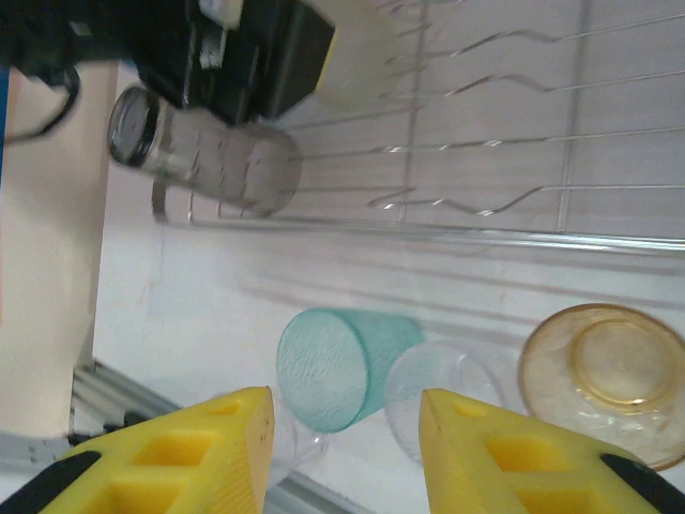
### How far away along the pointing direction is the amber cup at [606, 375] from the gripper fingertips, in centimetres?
Around 12 cm.

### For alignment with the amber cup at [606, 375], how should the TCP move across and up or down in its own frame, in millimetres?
Right by 155 mm, down by 101 mm.

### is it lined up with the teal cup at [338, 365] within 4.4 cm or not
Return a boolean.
False

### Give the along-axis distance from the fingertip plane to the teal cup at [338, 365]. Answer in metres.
Around 0.13 m.

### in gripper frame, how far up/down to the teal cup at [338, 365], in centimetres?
Down by 10 cm.

